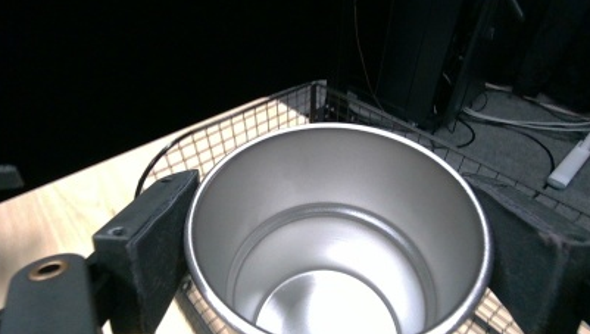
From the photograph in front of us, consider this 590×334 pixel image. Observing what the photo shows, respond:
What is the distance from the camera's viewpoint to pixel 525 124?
1.671 meters

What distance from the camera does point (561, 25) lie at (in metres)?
1.543

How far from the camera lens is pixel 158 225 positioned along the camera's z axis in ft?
0.220

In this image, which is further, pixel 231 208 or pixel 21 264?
pixel 21 264

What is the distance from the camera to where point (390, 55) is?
4.882 feet

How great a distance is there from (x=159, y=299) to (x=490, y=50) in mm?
1745

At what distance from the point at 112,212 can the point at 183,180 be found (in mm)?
393

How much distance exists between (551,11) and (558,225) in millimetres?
2045

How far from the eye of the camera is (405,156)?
94 mm

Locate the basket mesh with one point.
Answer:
(236, 130)

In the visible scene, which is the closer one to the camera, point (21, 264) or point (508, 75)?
point (21, 264)

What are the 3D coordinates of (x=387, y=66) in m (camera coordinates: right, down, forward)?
(0.445, -0.481, 1.528)

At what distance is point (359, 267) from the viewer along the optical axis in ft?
0.398

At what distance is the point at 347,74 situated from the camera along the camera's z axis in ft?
5.133

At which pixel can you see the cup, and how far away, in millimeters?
(337, 230), 124 millimeters

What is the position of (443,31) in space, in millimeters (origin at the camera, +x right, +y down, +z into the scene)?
(610, -557, 1300)

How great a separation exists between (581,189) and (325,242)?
5.528 ft

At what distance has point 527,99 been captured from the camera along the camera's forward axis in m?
1.848

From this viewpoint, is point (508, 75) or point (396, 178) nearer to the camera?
point (396, 178)
